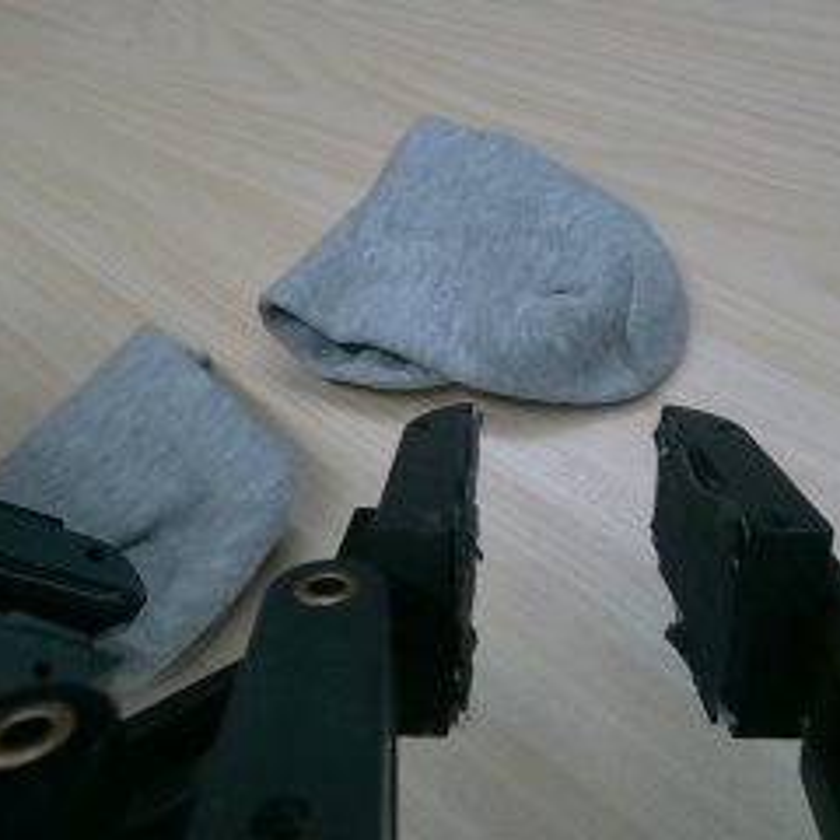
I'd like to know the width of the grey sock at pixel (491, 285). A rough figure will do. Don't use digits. nine centimetres
